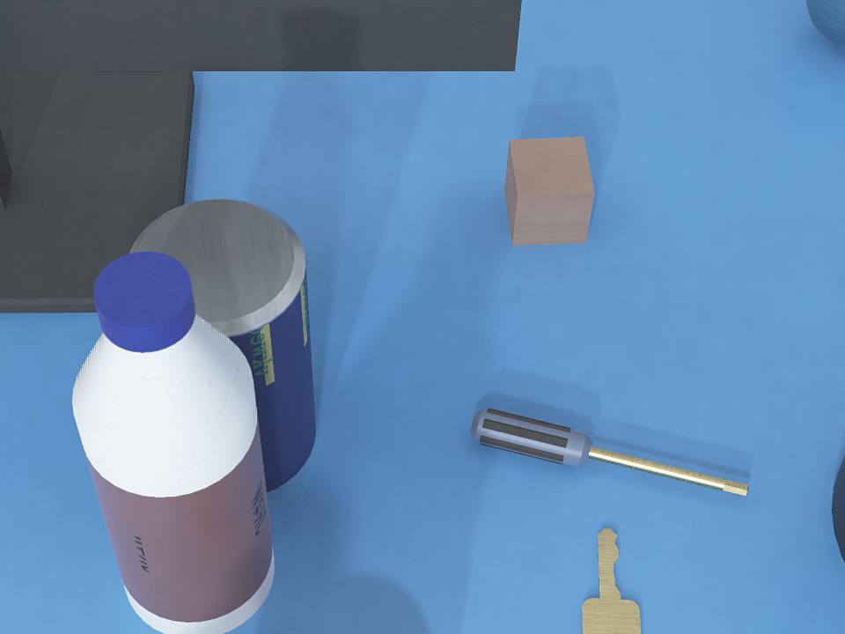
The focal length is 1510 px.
> Tell me the distance between the block seen at (548, 191) and point (91, 62). Answer in a sentence.
Between the block seen at (548, 191) and point (91, 62), the distance is 21.4 centimetres.
> Tell me which of the bottle seen at (174, 452) and the screwdriver seen at (574, 448) is more distant from the lens. Answer in a sentence.
Given the bottle seen at (174, 452) and the screwdriver seen at (574, 448), the farther one from the lens is the screwdriver.
> Give me the depth of the block seen at (548, 191). Answer in a sentence.
The block seen at (548, 191) is at a depth of 69.2 centimetres.
> How far is point (612, 594) from where the picture was taken? Answer in a sentence.
Point (612, 594) has a depth from the camera of 60.6 centimetres.
